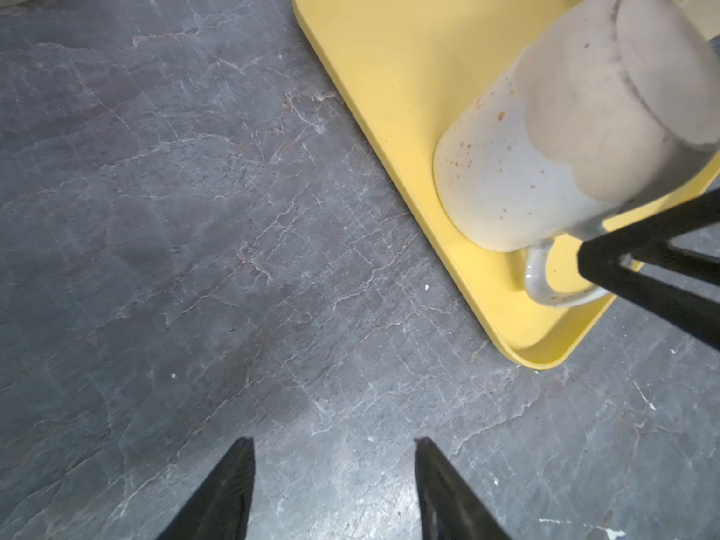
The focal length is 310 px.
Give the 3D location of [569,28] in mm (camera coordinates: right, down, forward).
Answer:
(81, -88, 131)

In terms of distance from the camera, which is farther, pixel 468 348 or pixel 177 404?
pixel 468 348

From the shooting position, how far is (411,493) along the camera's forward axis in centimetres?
16.1

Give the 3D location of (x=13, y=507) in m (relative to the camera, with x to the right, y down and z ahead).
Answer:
(-0.129, 0.082, 0.105)

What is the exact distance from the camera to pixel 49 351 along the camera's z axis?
0.117 metres

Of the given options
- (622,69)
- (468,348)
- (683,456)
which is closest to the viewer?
(622,69)

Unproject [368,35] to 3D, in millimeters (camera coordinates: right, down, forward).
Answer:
(4, -140, 202)

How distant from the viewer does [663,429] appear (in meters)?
0.236

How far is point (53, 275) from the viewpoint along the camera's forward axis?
12.2 cm

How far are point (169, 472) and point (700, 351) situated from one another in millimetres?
375

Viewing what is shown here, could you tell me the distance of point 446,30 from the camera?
22.9 centimetres

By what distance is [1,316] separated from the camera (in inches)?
4.45

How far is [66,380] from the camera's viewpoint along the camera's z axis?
0.117 metres

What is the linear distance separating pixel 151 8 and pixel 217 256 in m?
0.131

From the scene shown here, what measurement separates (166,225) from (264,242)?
0.046m

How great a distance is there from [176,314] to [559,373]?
0.748ft

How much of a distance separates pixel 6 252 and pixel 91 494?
98 millimetres

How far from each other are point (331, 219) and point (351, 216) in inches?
0.48

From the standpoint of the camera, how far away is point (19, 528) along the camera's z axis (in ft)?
0.342

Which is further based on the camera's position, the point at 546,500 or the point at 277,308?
the point at 546,500

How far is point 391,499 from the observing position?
0.514 ft

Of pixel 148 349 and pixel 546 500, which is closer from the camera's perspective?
pixel 148 349

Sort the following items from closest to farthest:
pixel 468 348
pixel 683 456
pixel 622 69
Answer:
1. pixel 622 69
2. pixel 468 348
3. pixel 683 456
